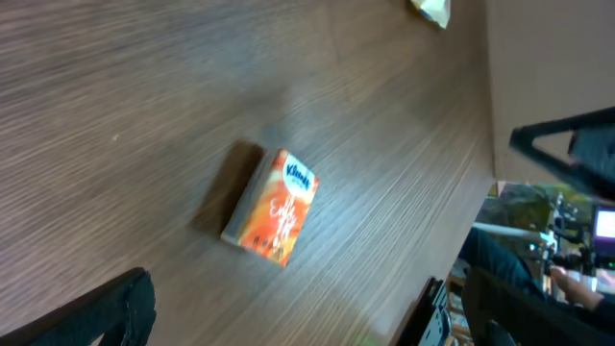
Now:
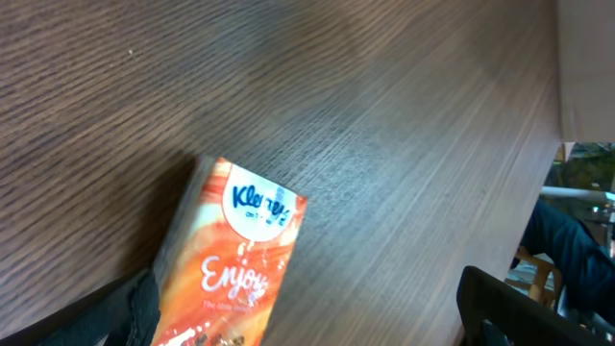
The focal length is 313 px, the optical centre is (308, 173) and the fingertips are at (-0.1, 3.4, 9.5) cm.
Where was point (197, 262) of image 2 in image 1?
[269, 200]
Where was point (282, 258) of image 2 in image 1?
[304, 210]
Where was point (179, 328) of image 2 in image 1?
[256, 233]
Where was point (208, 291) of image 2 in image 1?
[271, 216]
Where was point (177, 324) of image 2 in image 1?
[256, 230]
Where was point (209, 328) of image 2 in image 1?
[270, 236]
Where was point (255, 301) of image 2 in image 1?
[290, 229]
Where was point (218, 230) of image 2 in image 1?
[279, 185]
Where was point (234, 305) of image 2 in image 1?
[282, 227]
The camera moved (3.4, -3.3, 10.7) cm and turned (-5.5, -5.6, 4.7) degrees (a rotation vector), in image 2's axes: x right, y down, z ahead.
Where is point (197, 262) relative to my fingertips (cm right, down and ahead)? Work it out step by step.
Match in image 1: (269, 200)
Lens distortion: small
With the camera's turn undone = (269, 200) rotated by (5.5, 5.6, -4.7) degrees = (301, 172)
Shift in x = 301 - 197 = 104 px
Pixels from centre = 301 - 308 = -7 px
Depth = (focal length * move right - pixels from centre * move ahead) / shift = (313 * 3.4 - (-7) * 10.7) / 104 = (1064.2 - (-74.9)) / 104 = 1139.1 / 104 = 11.0 cm
Right of the camera = (x - centre x) * depth / focal length = (197 - 308) * 11.0 / 313 = -3.9 cm
Down from the camera = (y - centre y) * depth / focal length = (262 - 173) * 11.0 / 313 = 3.1 cm
Offset = (right, down, depth) - fingertips = (-3.9, 3.1, 11.0) - (-0.1, 3.4, 9.5) = (-3.8, -0.3, 1.5) cm
Would the fingertips close on that exact spot? maybe
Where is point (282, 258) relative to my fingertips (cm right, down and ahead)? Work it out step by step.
Match in image 1: (304, 210)
Lens distortion: small
With the camera's turn undone = (304, 210) rotated by (5.5, 5.6, -4.7) degrees = (336, 179)
Shift in y = 179 - 258 = -79 px
Pixels from centre = 179 - 173 = 6 px
Depth = (focal length * move down - pixels from centre * move ahead) / shift = (313 * (-3.3) - 6 * 10.7) / (-79) = (-1032.9 - 64.2) / (-79) = -1097.1 / (-79) = 13.9 cm
Right of the camera = (x - centre x) * depth / focal length = (282 - 308) * 13.9 / 313 = -1.2 cm
Down from the camera = (y - centre y) * depth / focal length = (258 - 173) * 13.9 / 313 = 3.8 cm
Offset = (right, down, depth) - fingertips = (-1.2, 3.8, 13.9) - (-0.1, 3.4, 9.5) = (-1.1, 0.4, 4.4) cm
Would the fingertips close on that exact spot? no
